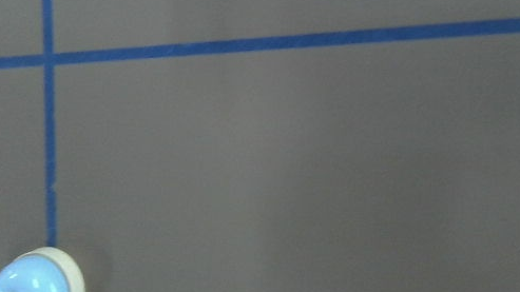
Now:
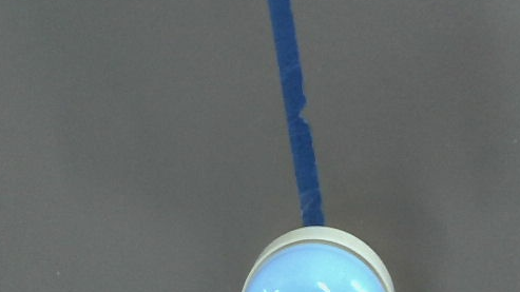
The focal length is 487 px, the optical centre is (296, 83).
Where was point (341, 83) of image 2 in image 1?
[81, 169]
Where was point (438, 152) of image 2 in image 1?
[123, 217]
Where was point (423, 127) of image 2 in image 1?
[117, 201]
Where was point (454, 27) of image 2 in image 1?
[139, 148]
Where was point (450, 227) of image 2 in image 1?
[123, 260]
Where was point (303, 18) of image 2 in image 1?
[67, 129]
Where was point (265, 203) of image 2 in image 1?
[34, 230]
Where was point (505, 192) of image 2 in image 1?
[152, 246]
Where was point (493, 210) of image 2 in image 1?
[145, 255]
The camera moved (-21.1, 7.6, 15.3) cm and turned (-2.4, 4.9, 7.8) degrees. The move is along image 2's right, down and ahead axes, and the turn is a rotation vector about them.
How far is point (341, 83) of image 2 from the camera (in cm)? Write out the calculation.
In image 1: (81, 169)
Lens distortion: small
Without the rotation = (81, 169) rotated by (2.4, -4.9, -7.8) degrees = (44, 183)
Disparity in x = 44 - 341 = -297 px
Pixels from centre = 44 - 296 = -252 px
Depth = (focal length × move right - pixels from centre × move ahead) / disparity = (487 × (-21.1) - (-252) × 15.3) / (-297) = (-10275.7 - (-3855.6)) / (-297) = -6420.1 / (-297) = 21.6 cm
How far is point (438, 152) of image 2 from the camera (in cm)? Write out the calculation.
In image 1: (123, 217)
Lens distortion: small
Without the rotation = (123, 217) rotated by (2.4, -4.9, -7.8) degrees = (96, 225)
Disparity in x = 96 - 438 = -342 px
Pixels from centre = 96 - 296 = -200 px
Depth = (focal length × move right - pixels from centre × move ahead) / disparity = (487 × (-21.1) - (-200) × 15.3) / (-342) = (-10275.7 - (-3060)) / (-342) = -7215.7 / (-342) = 21.1 cm
